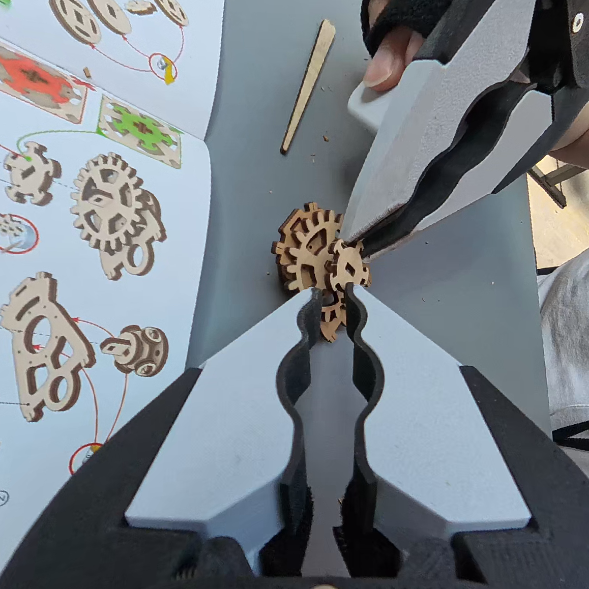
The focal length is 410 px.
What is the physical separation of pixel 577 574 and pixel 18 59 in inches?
6.97

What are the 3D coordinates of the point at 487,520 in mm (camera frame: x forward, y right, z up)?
(58, 30, -36)

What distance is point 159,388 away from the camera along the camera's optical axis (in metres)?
0.124

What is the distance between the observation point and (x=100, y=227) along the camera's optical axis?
124 millimetres

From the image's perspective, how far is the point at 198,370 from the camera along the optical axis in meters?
0.097

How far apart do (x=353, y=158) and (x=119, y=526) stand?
20.4 cm

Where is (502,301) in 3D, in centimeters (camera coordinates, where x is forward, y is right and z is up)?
(28.6, 15.4, -0.7)

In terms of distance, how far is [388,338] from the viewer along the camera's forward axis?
102 mm

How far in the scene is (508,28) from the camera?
0.450 feet

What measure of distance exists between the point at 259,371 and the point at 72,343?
54 mm

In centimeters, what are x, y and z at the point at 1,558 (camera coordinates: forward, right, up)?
(9.8, -6.7, -6.2)

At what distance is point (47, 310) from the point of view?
11.3 cm

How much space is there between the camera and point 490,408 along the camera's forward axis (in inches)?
3.08

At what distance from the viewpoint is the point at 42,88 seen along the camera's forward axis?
130mm

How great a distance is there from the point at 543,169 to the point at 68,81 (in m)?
3.072

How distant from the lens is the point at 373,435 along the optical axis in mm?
75
